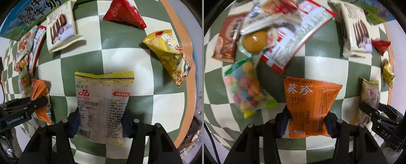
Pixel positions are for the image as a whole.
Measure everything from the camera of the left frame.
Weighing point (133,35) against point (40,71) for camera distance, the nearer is point (133,35).
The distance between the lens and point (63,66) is 5 inches.
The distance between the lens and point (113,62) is 4 inches.
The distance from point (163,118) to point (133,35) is 6 inches.
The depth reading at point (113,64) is 4 inches.
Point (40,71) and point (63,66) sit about 3 inches from each other.
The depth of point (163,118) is 4 inches.
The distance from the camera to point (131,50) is 4 inches.
